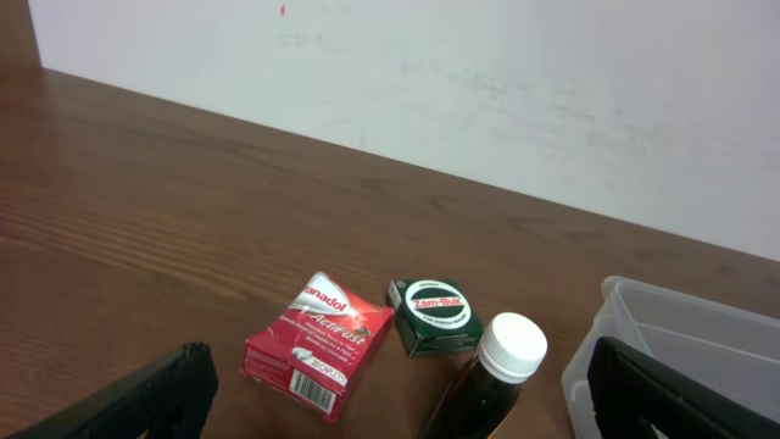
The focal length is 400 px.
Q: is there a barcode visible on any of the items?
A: Yes, there is.
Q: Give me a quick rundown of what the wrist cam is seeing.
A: A brown wood-look table holds a red Panadol carton, a small green Zam-Buk box and a dark bottle with a white cap. Part of a pale plastic bin shows at the right, with a whitish wall behind the table. Two black gripper fingers poke in at the bottom corners.
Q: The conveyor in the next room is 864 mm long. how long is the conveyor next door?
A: 864 mm
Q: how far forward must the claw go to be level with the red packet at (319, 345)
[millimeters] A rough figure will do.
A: 125 mm
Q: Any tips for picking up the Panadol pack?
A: Grip it lightly across two opposite sides so the carton doesn't get crushed.
